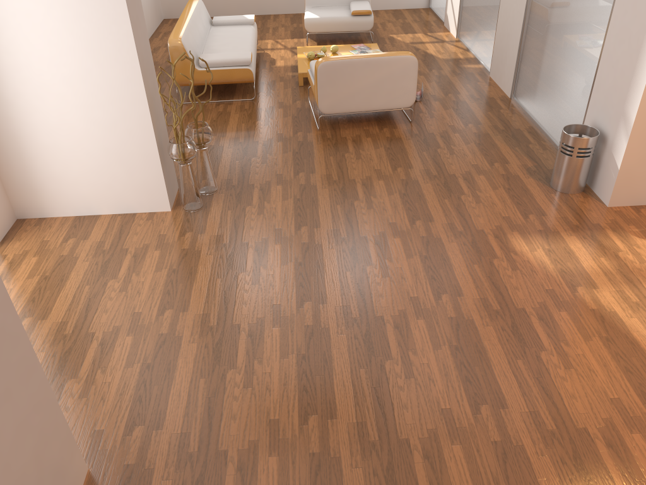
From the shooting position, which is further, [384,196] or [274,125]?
[274,125]

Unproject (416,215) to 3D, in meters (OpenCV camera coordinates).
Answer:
(0.66, -0.19, 3.98)

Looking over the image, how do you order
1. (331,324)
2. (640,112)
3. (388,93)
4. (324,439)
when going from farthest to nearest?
(388,93) > (640,112) > (331,324) > (324,439)

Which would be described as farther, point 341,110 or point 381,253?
point 341,110

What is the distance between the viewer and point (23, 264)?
143 inches

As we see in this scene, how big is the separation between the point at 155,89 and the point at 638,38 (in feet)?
10.4

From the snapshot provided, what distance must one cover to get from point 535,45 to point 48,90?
4.09 meters

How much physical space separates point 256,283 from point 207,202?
42.5 inches

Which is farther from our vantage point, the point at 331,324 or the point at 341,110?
the point at 341,110

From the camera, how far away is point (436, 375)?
2.78m

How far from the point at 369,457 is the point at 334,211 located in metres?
2.01

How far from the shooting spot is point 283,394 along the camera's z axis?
270cm

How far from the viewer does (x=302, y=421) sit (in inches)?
101

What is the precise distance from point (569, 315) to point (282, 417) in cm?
168

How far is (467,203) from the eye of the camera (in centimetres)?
409

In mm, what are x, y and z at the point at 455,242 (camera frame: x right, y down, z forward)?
(879, -2, 3702)

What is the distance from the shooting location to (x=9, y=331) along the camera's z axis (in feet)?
6.03

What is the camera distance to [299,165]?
4659 millimetres

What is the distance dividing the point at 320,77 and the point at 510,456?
11.6ft

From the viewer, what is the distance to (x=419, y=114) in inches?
216

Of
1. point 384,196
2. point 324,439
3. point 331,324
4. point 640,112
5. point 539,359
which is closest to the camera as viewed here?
point 324,439

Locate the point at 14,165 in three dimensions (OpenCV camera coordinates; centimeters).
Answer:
(-213, -53, 385)

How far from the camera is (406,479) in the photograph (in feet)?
7.62
